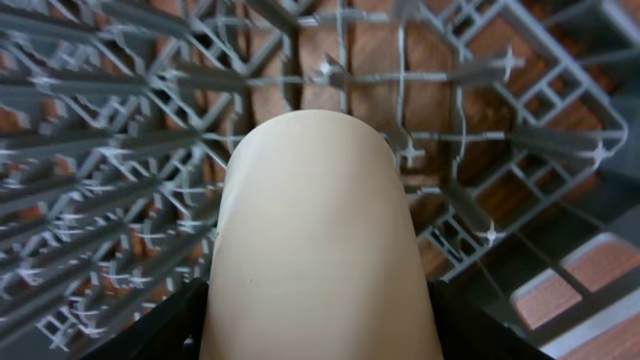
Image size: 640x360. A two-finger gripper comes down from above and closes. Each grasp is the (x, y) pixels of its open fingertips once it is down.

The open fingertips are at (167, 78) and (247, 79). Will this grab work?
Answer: Yes

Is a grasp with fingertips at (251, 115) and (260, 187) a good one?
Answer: No

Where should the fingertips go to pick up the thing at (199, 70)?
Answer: [[203, 35], [209, 119]]

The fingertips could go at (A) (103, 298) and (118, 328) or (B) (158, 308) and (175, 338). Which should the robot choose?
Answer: A

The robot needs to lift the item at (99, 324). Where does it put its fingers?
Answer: [[101, 294], [117, 332]]

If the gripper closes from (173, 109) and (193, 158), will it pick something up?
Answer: No

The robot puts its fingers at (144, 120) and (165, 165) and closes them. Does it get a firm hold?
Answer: Yes

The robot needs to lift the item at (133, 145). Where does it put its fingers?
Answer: [[149, 114], [164, 172]]

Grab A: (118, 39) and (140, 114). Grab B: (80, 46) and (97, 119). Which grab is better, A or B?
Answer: B

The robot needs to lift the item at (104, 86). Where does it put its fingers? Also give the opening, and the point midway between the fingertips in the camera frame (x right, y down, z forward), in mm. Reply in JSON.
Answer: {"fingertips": [[72, 43], [106, 120]], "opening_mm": 47, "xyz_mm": [-136, -57, 193]}

